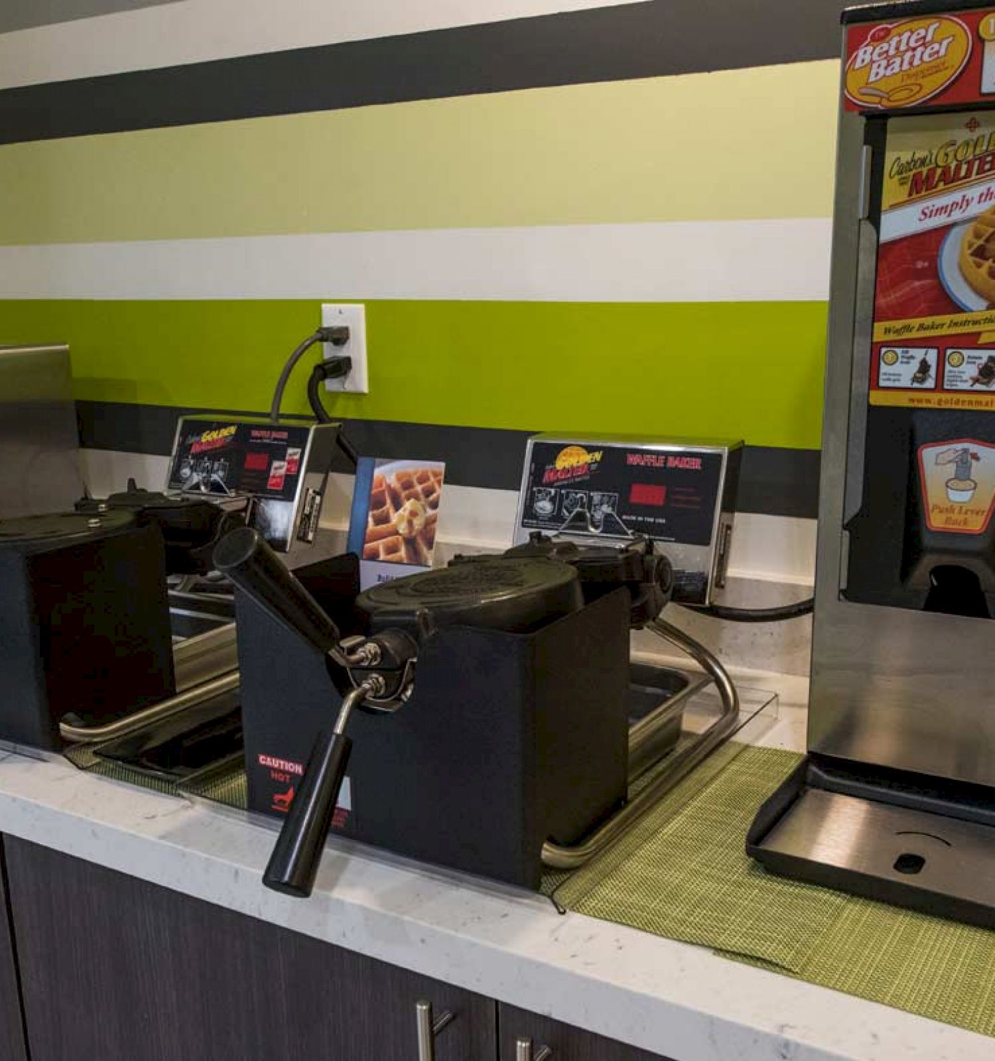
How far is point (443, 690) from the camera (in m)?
0.795
